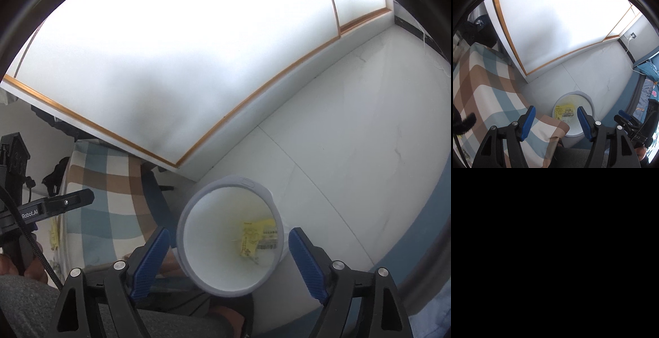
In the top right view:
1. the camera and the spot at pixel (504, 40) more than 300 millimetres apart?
Nope
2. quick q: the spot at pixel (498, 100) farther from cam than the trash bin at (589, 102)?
Nope
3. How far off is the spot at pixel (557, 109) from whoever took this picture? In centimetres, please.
Roughly 49 centimetres
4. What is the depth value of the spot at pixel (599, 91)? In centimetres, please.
Roughly 60 centimetres
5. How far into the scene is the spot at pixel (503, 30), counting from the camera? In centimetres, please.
Roughly 12 centimetres
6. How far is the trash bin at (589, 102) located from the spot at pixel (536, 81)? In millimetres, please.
Roughly 376 millimetres
